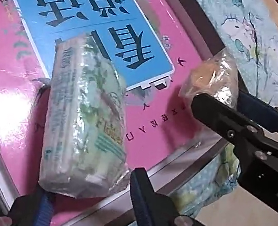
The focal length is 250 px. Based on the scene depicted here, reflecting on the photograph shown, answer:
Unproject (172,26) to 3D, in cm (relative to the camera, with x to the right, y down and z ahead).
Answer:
(3.6, -8.8, 24.3)

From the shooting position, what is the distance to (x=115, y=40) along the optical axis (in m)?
0.192

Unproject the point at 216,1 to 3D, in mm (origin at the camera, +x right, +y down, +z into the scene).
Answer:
(119, -159, 325)

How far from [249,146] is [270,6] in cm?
52.7

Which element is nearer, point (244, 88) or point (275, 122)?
point (275, 122)

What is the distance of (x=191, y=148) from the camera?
196mm

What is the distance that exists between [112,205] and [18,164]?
0.197 ft

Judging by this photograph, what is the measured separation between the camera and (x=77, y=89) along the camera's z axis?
0.347 ft

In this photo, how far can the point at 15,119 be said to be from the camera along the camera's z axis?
0.131 meters

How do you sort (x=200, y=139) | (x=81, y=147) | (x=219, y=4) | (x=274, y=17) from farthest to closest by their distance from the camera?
(x=274, y=17) > (x=219, y=4) > (x=200, y=139) > (x=81, y=147)

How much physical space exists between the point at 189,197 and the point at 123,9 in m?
0.172

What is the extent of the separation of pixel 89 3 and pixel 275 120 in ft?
0.596

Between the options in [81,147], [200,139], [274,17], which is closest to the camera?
[81,147]

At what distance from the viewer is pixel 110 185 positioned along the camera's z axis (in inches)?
4.32

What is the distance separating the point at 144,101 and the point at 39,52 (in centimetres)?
8.5

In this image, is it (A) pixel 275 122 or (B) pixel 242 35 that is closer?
(A) pixel 275 122

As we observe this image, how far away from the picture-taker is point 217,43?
0.235 m

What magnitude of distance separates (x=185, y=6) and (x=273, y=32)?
11.13 inches

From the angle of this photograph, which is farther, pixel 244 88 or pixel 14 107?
pixel 244 88

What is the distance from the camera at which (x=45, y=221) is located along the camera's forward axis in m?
0.085

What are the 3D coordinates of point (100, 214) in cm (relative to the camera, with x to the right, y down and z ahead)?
(-2.0, 5.8, 13.1)

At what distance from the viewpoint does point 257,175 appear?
108 millimetres

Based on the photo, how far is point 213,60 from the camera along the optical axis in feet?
0.625
